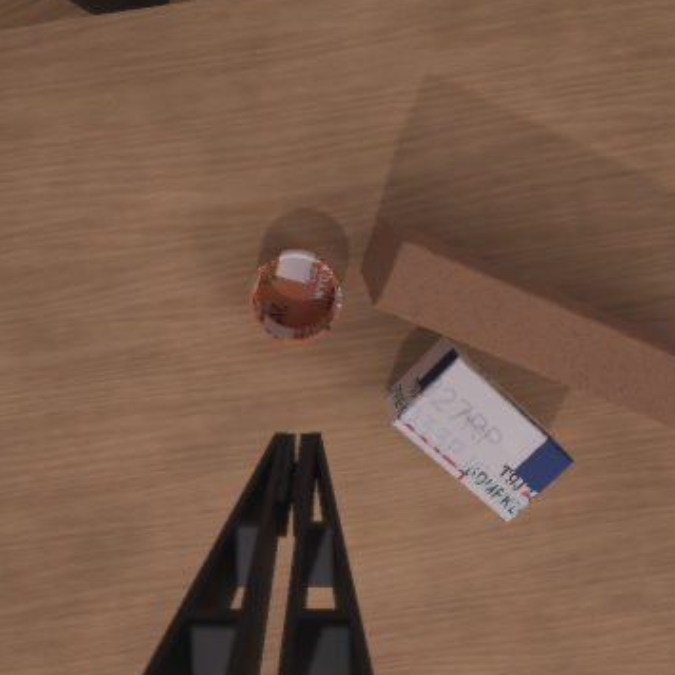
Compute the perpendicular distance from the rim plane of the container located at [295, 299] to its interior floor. 14 millimetres
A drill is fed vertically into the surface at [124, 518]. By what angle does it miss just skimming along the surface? 90 degrees
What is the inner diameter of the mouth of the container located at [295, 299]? 31 millimetres
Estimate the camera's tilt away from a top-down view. 18 degrees
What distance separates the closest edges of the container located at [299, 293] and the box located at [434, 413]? 40 millimetres
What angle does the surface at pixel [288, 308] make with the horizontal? 0 degrees
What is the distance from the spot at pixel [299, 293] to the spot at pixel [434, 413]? 69 millimetres
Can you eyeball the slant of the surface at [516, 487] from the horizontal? 0 degrees
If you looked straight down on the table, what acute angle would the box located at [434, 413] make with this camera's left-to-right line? 43 degrees
